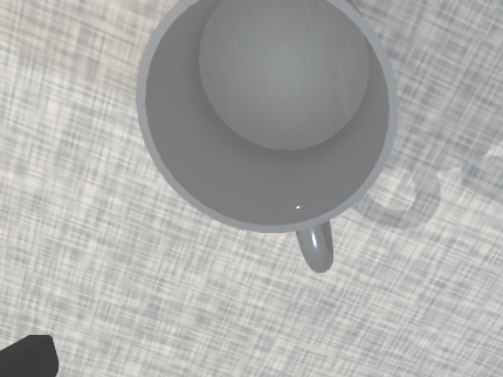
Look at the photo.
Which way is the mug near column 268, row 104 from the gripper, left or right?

left

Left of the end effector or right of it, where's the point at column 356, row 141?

right

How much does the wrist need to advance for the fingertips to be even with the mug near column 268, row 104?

168 millimeters

